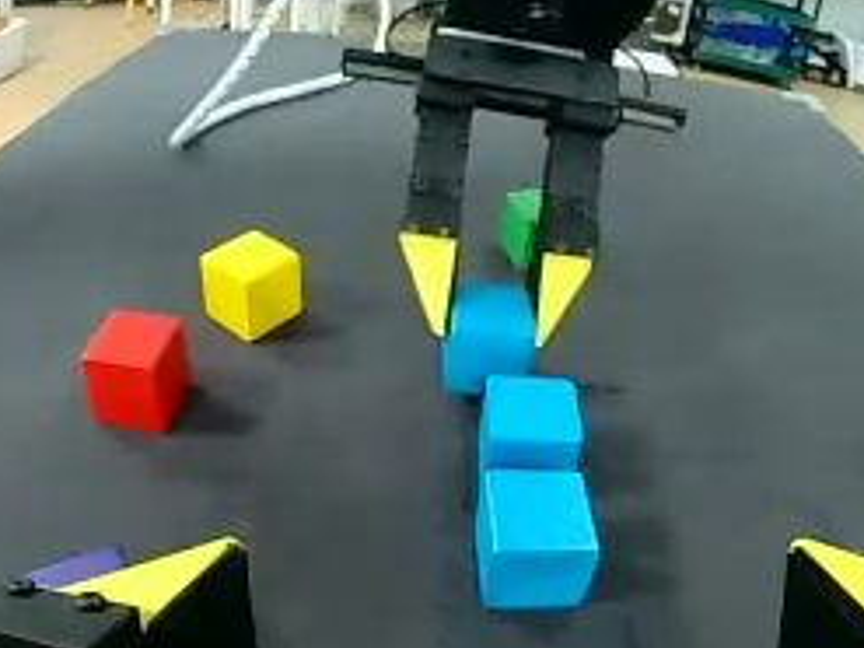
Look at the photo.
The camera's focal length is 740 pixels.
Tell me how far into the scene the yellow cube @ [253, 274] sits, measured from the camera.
10.8 in
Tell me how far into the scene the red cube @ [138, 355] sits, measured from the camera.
8.8 in
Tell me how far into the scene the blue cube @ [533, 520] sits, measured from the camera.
7.8 in
